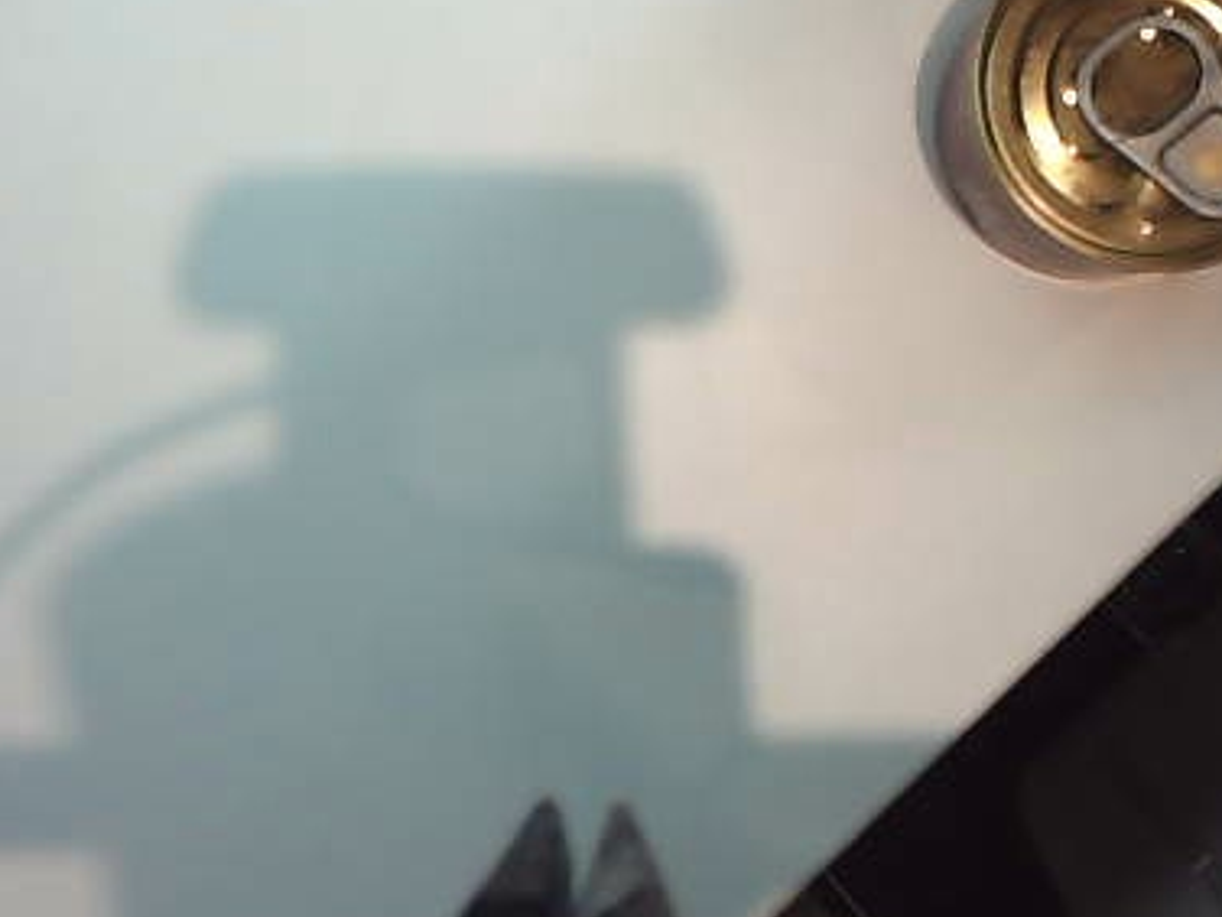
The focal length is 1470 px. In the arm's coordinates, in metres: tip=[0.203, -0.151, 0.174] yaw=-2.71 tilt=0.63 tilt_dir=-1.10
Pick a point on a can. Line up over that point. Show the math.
Can: pixel (1139, 102)
Going straight down, the gripper lands at: (683, 608)
Offset right in the image ≈ 0.066 m
Offset up in the image ≈ 0.080 m
Image right, in the arm's axes = (cos(yaw), sin(yaw)) = (cos(-2.71), sin(-2.71)) = (-0.908, -0.418)
Image up, in the arm's axes = (-sin(yaw), cos(yaw)) = (0.418, -0.908)
Move = offset right × image right + offset up × image up = 0.066 × (-0.908, -0.418) + 0.080 × (0.418, -0.908) = (-0.026, -0.100) m
New position = tip + move = (0.203, -0.151) + (-0.026, -0.100) = (0.177, -0.251) m
Distance to move = √((-0.026)² + (-0.100)²) = 0.103 m
Already lined up (within 0.02 m)? 0.103 ≥ 0.02, so no
